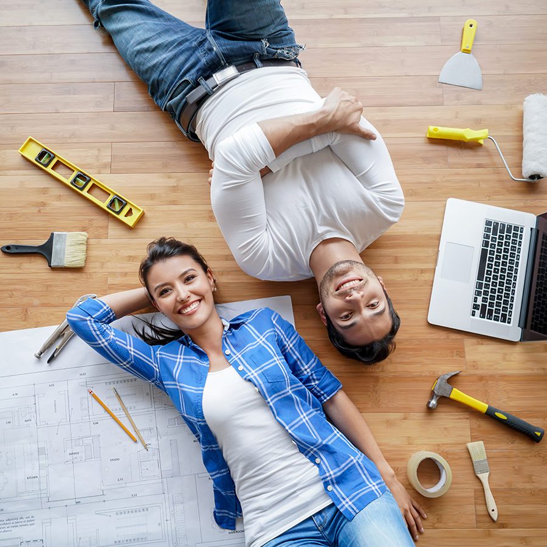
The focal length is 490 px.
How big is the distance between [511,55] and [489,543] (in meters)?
1.74

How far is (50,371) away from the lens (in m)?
1.66

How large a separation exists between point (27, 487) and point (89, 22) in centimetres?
166

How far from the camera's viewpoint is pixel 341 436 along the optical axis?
156 centimetres

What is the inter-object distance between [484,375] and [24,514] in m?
1.61

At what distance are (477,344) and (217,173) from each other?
1071 mm

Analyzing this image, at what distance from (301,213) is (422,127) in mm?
665

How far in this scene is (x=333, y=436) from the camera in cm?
154

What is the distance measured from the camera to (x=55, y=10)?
1.84 m

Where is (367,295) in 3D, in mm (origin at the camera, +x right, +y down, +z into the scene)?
(265, 61, 1392)

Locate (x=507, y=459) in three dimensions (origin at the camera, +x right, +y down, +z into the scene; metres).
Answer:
(0.79, 0.63, 1.68)

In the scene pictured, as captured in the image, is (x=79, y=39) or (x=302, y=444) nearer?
(x=302, y=444)

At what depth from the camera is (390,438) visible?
5.51 feet

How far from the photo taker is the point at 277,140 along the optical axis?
1.41 meters

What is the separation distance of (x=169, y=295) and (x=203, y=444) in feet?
1.56

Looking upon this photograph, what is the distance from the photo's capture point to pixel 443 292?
5.64 feet

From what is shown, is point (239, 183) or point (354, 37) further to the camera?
point (354, 37)

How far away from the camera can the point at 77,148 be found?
1786 millimetres

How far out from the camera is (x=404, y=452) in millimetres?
1673

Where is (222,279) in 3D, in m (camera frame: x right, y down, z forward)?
(-0.18, 0.02, 1.75)
